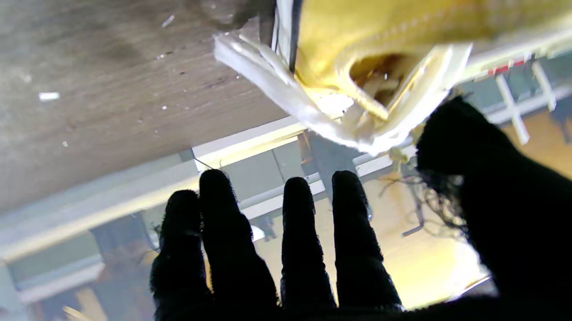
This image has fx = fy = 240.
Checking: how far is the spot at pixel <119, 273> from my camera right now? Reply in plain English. The estimated depth of the spot at pixel <119, 273> from the camera is 50.8 cm.
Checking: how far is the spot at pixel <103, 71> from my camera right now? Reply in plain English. The estimated depth of the spot at pixel <103, 71> from the camera is 12.6 cm.
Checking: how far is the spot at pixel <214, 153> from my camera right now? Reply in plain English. The estimated depth of the spot at pixel <214, 153> from the camera is 48.7 cm.
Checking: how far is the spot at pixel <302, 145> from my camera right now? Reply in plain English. The estimated depth of the spot at pixel <302, 145> from the camera is 55.9 cm.
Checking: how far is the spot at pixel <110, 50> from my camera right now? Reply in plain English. The estimated depth of the spot at pixel <110, 50> from the camera is 11.2 cm.
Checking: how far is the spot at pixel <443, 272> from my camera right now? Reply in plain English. The estimated depth of the spot at pixel <443, 272> from the camera is 58.9 cm.
